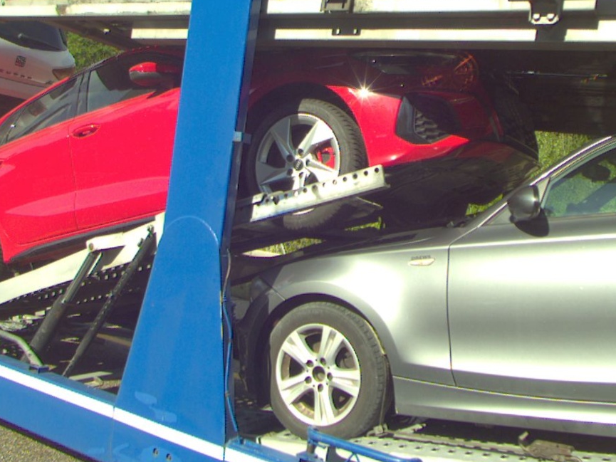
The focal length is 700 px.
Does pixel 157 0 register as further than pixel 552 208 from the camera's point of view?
Yes

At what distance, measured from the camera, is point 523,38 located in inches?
103

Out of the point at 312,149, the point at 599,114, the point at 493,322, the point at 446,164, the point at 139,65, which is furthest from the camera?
the point at 599,114

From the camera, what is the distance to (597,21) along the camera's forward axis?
7.87ft

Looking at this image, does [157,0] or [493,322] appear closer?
[493,322]

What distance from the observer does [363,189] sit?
2987 mm

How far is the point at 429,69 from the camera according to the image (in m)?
3.24

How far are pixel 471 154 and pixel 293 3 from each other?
0.98 m

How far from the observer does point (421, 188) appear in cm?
279

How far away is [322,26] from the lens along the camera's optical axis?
3.02 m

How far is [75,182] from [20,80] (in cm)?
189

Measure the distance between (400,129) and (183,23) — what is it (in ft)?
3.96

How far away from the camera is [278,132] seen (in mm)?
2982

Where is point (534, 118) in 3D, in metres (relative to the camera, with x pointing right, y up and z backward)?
(1.06, 0.51, -3.29)

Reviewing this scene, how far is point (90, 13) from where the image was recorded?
3680mm

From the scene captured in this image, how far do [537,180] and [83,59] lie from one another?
4.14 m

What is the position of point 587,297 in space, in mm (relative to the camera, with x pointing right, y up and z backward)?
(1048, -238, -2668)

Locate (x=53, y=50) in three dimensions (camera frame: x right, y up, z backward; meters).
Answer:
(-2.12, 1.45, -5.77)

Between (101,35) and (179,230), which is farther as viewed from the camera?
(101,35)

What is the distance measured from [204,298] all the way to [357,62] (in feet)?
8.09

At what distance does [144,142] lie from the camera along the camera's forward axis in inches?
153

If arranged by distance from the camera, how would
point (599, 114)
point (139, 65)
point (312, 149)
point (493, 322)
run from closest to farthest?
point (493, 322) < point (312, 149) < point (139, 65) < point (599, 114)

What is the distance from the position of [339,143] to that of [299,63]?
0.45 meters
